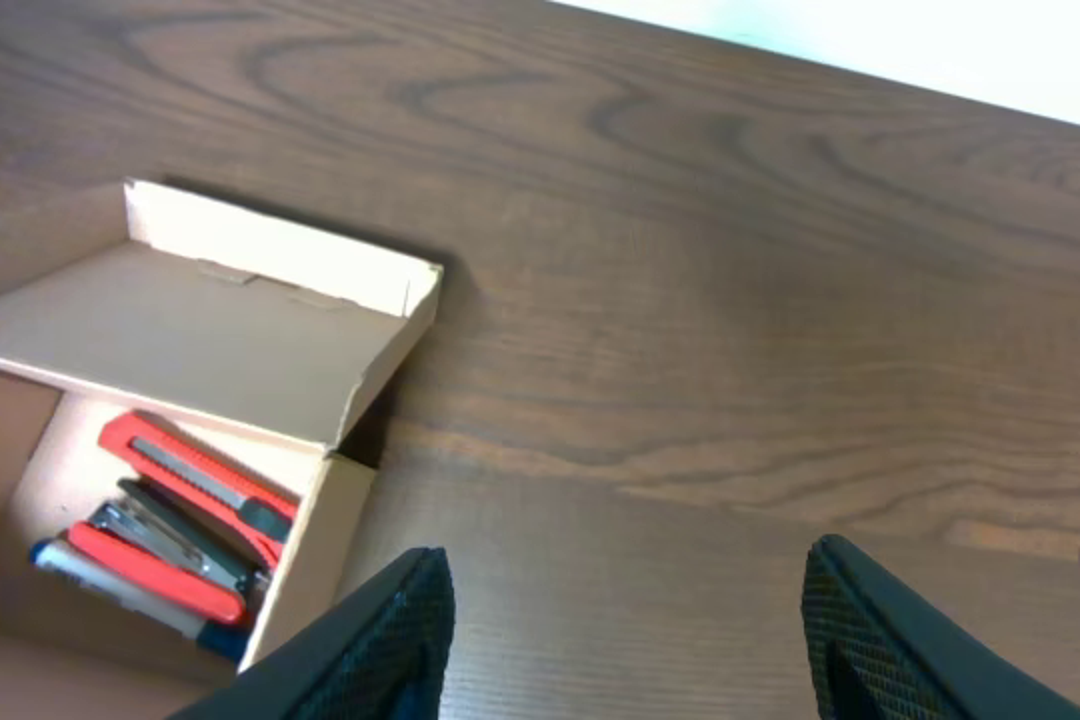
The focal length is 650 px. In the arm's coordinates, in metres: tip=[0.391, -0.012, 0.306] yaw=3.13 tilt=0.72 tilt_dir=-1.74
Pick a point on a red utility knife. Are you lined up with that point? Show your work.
Red utility knife: pixel (165, 459)
Where the gripper would land if it went straight down: (553, 555)
Offset right in the picture ~ -0.226 m
Offset up in the picture ~ 0.050 m
Picture right, in the arm's axes = (cos(yaw), sin(yaw)) = (cos(3.13), sin(3.13)) = (-1.000, 0.012)
Picture up, in the arm's axes = (-sin(yaw), cos(yaw)) = (-0.012, -1.000)
Move = offset right * picture right + offset up * picture up = -0.226 * (-1.000, 0.012) + 0.050 * (-0.012, -1.000) = (0.225, -0.053) m
Target = tip + move = (0.391, -0.012) + (0.225, -0.053) = (0.616, -0.065) m
Distance to move = sqrt(0.225**2 + (-0.053)**2) = 0.231 m
Lined up (within 0.02 m)? 0.231 >= 0.02, so no
